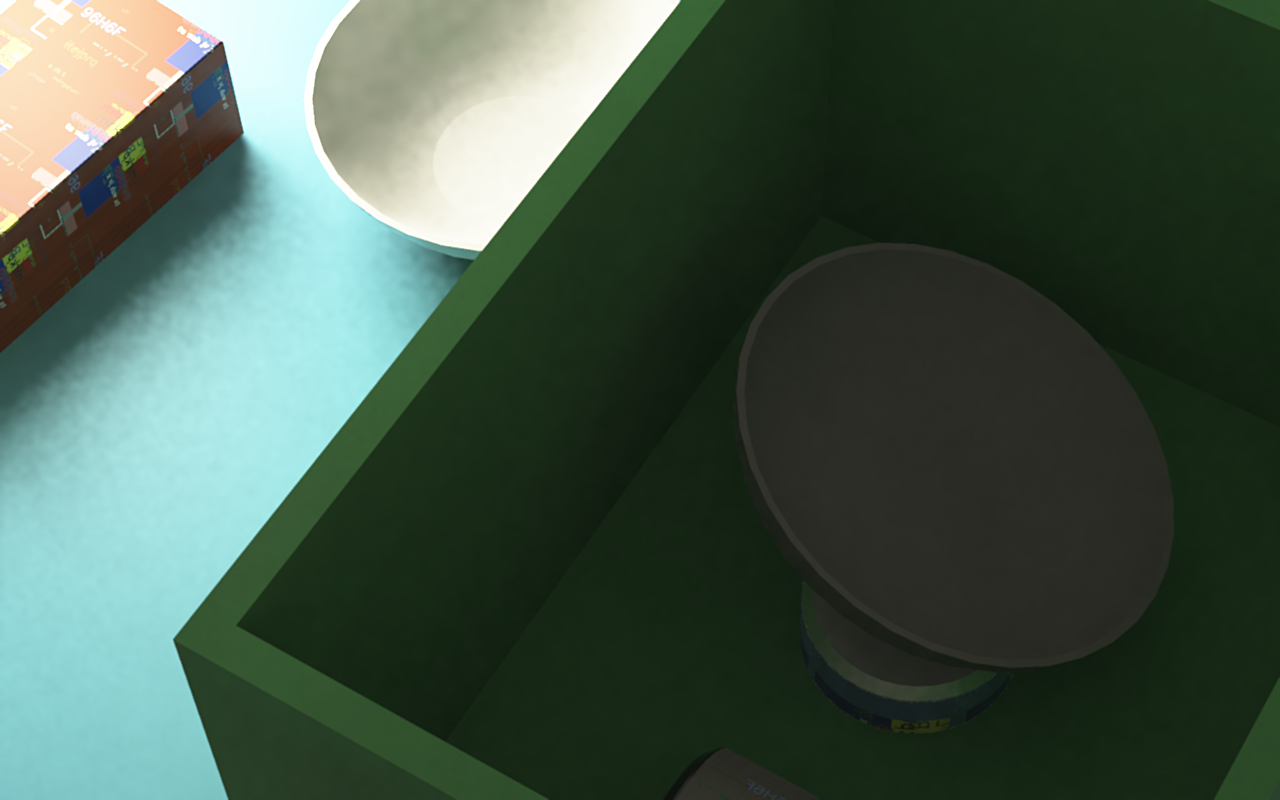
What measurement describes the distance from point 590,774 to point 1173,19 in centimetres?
35.0

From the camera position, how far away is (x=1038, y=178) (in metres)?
1.049

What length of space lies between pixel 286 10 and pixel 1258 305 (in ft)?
1.535

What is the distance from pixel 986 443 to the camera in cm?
103.5

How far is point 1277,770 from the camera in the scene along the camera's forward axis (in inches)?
30.00

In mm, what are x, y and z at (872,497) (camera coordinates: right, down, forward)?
(87, 37, 1000)

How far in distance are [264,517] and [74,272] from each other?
0.485 ft

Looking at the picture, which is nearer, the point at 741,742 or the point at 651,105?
the point at 651,105

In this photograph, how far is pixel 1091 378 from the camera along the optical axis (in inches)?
40.54

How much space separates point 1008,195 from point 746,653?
0.696 feet

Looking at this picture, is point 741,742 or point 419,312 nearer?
point 741,742

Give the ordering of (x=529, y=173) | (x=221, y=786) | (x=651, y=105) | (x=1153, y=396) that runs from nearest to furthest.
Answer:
(x=651, y=105), (x=221, y=786), (x=1153, y=396), (x=529, y=173)

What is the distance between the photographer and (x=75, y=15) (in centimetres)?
114.3

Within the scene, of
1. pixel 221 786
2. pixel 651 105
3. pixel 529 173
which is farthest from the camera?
pixel 529 173

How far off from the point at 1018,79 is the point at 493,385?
253 mm

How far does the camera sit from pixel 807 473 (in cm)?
99.4

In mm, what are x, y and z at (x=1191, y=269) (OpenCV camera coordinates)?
(215, -51, 1040)

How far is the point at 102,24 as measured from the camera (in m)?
1.140

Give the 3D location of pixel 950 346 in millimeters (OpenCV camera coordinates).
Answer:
(121, -21, 1037)

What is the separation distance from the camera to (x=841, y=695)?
1003 mm

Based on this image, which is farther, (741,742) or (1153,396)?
(1153,396)

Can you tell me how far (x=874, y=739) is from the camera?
1010 millimetres

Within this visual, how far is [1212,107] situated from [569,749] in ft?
1.106
